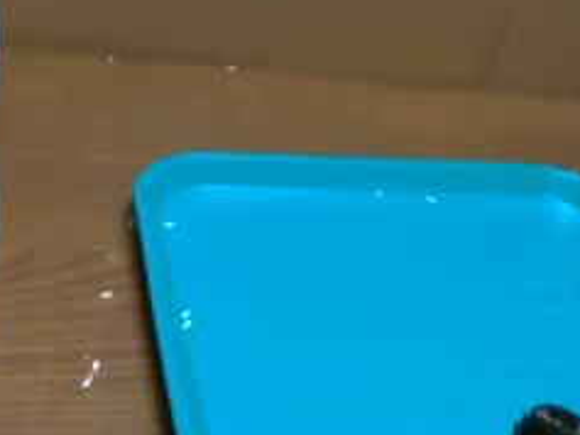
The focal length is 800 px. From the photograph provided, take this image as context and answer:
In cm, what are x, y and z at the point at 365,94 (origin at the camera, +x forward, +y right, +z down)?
(62.8, 5.6, -9.6)

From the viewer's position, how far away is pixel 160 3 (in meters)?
0.58

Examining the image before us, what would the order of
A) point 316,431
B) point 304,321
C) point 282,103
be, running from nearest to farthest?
point 316,431, point 304,321, point 282,103

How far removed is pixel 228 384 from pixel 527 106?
42.0 cm

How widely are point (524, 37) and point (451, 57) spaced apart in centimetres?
5.9

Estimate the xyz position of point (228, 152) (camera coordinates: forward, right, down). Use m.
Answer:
(0.466, -0.037, -0.038)

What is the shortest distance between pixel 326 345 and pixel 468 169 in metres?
0.19

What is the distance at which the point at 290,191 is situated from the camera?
18.58 inches

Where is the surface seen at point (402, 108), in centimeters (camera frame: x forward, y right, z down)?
(61.4, 8.1, -8.2)

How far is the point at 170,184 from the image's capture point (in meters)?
0.44

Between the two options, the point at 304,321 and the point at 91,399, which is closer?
the point at 91,399

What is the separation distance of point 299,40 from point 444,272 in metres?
0.26

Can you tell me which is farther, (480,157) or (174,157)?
(480,157)

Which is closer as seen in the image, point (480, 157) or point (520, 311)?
point (520, 311)

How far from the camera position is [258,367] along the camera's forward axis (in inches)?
13.73

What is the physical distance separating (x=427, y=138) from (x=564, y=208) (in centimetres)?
10.4

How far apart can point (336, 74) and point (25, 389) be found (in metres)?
0.41

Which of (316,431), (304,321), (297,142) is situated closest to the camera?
(316,431)

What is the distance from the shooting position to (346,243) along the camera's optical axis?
1.451 ft

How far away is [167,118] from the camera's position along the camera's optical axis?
527mm

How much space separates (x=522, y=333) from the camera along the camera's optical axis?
41.1 cm

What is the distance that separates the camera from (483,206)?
50.6 centimetres

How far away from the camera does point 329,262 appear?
16.69 inches
